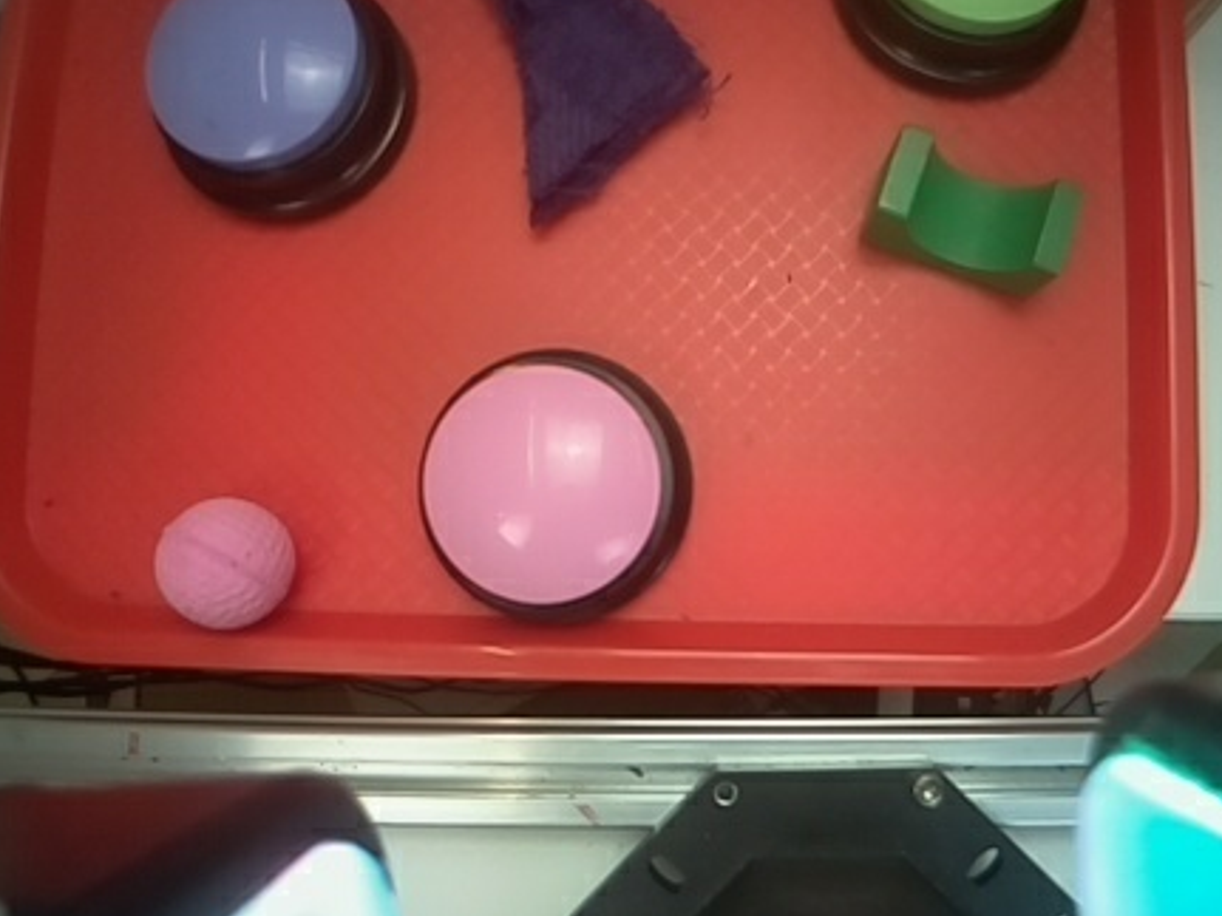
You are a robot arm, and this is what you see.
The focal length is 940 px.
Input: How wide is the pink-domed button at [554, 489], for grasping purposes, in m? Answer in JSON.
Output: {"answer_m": 0.079}
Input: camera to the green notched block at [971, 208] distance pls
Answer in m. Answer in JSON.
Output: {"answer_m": 0.295}
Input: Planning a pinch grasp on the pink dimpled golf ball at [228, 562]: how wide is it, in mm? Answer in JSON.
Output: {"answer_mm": 40}
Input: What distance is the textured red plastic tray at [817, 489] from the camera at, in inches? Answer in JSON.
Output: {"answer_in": 11.9}
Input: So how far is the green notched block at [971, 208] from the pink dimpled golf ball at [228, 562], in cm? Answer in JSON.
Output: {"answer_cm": 25.3}
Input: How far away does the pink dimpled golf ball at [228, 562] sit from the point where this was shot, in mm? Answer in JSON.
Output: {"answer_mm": 273}
